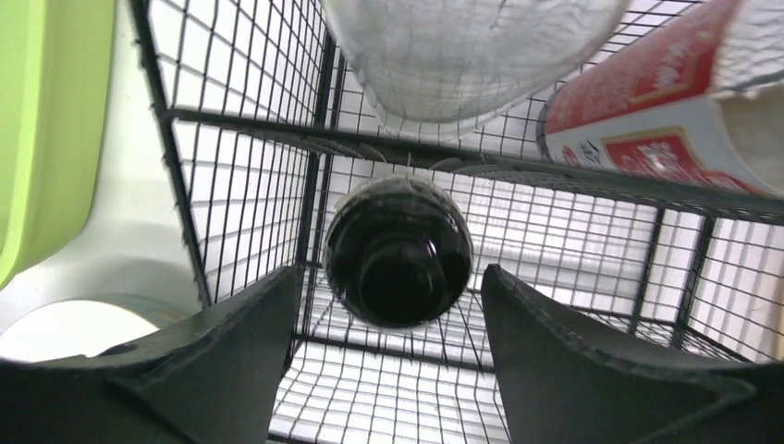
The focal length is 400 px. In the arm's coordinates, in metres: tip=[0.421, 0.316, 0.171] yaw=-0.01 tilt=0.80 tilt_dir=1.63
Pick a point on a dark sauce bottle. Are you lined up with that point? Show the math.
Dark sauce bottle: pixel (398, 249)
Spot straight below the gripper: (389, 273)
Gap right in the image ≈ 0.006 m
Gap up in the image ≈ 0.013 m
Image right, in the arm's axes = (cos(yaw), sin(yaw)) = (cos(-0.01), sin(-0.01)) = (1.000, -0.010)
Image up, in the arm's axes = (-sin(yaw), cos(yaw)) = (0.010, 1.000)
Move = gap right × image right + gap up × image up = 0.006 × (1.000, -0.010) + 0.013 × (0.010, 1.000) = (0.006, 0.013) m
New position = tip + move = (0.421, 0.316) + (0.006, 0.013) = (0.427, 0.329) m
Distance to move = √(0.006² + 0.013²) = 0.014 m
Lined up (within 0.02 m)? 0.014 < 0.02, so yes
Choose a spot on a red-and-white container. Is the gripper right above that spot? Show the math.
Red-and-white container: pixel (667, 115)
Spot straight below the gripper: (389, 273)
Gap right in the image ≈ 0.085 m
Gap up in the image ≈ 0.052 m
Image right, in the arm's axes = (cos(yaw), sin(yaw)) = (cos(-0.01), sin(-0.01)) = (1.000, -0.010)
Image up, in the arm's axes = (-sin(yaw), cos(yaw)) = (0.010, 1.000)
Move = gap right × image right + gap up × image up = 0.085 × (1.000, -0.010) + 0.052 × (0.010, 1.000) = (0.086, 0.051) m
New position = tip + move = (0.421, 0.316) + (0.086, 0.051) = (0.507, 0.367) m
Distance to move = √(0.086² + 0.051²) = 0.100 m
Lined up (within 0.02 m)? 0.100 ≥ 0.02, so no
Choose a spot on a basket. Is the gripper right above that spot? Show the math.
Basket: pixel (652, 253)
Spot straight below the gripper: (389, 273)
Gap right in the image ≈ 0.178 m
Gap up in the image ≈ -0.015 m (as if seen from straight overhead; perspective puts the point's pixel above the landing spot)
Image right, in the arm's axes = (cos(yaw), sin(yaw)) = (cos(-0.01), sin(-0.01)) = (1.000, -0.010)
Image up, in the arm's axes = (-sin(yaw), cos(yaw)) = (0.010, 1.000)
Move = gap right × image right + gap up × image up = 0.178 × (1.000, -0.010) + (-0.015) × (0.010, 1.000) = (0.178, -0.017) m
New position = tip + move = (0.421, 0.316) + (0.178, -0.017) = (0.599, 0.299) m
Distance to move = √(0.178² + (-0.017)²) = 0.179 m
Lined up (within 0.02 m)? 0.179 ≥ 0.02, so no
